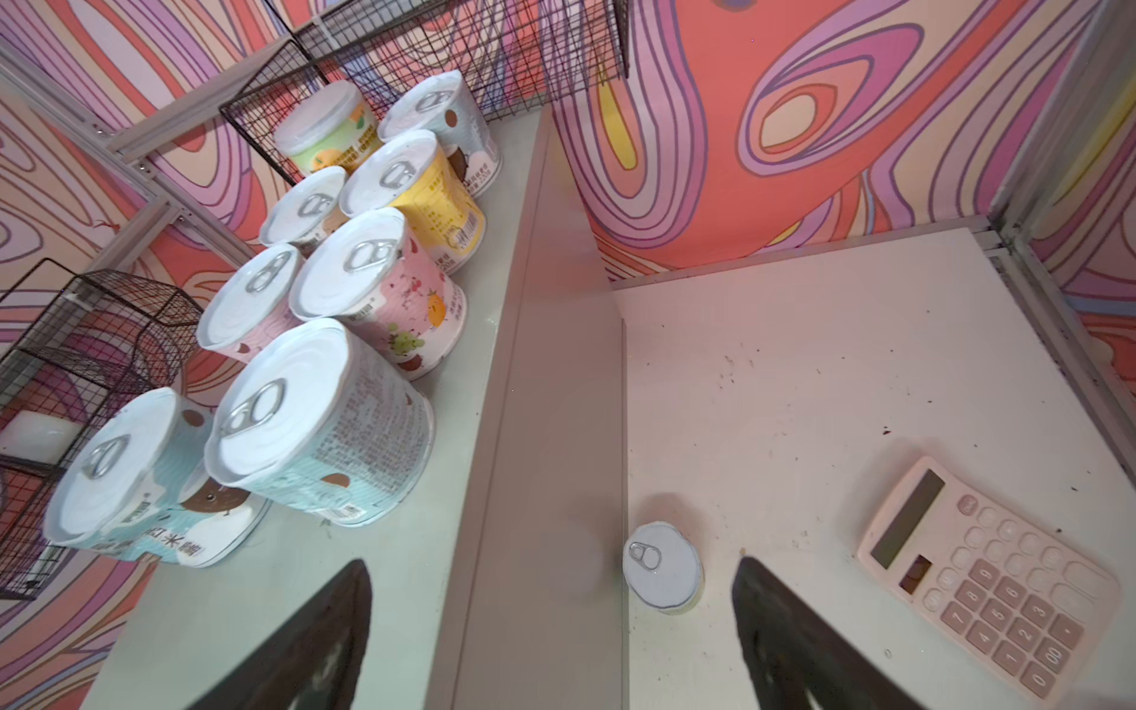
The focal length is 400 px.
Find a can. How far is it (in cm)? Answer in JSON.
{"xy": [321, 437], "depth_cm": 15.5}
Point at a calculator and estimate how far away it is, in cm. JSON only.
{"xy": [1007, 590], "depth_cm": 32.7}
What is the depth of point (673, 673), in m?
0.395
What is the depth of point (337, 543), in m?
0.198
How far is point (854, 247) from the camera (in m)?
0.562
